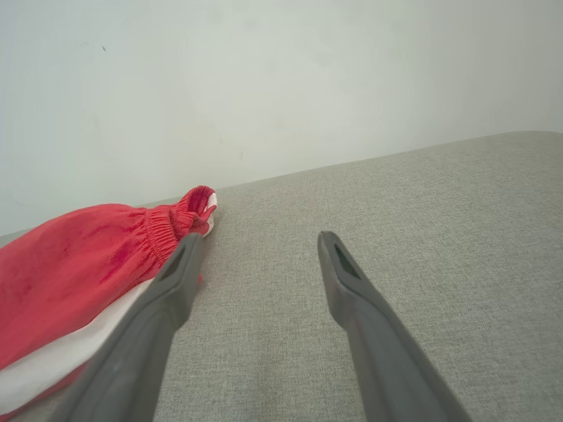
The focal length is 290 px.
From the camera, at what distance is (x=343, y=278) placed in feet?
0.286

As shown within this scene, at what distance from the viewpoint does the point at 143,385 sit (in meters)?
0.060

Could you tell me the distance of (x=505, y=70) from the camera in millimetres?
506

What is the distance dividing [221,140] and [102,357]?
1.830 ft

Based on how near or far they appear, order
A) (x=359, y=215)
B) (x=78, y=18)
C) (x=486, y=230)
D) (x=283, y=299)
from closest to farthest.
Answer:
(x=283, y=299) → (x=486, y=230) → (x=359, y=215) → (x=78, y=18)

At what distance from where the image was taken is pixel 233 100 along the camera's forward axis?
54.9 cm

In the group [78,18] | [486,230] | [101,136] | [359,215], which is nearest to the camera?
[486,230]

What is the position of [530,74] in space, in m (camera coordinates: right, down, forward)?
(0.423, -0.233, 0.505)

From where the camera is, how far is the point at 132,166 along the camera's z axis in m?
0.616

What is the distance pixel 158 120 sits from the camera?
57.0cm

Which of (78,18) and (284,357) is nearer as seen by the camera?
(284,357)

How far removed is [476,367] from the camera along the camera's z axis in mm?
151

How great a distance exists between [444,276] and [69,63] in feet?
2.245

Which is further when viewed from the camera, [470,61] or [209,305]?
[470,61]

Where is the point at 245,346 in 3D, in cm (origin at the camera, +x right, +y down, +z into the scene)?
(-2.5, 9.3, 18.9)

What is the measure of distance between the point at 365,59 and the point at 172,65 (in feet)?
1.109

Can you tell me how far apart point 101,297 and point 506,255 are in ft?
0.975

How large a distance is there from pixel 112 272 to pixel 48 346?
0.068m

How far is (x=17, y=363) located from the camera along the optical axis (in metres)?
0.187

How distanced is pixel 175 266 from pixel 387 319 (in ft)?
0.217

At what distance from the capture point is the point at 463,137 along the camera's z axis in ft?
1.832

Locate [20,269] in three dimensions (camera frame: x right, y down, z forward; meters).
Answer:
(-0.208, 0.046, 0.214)

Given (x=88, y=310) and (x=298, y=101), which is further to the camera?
(x=298, y=101)
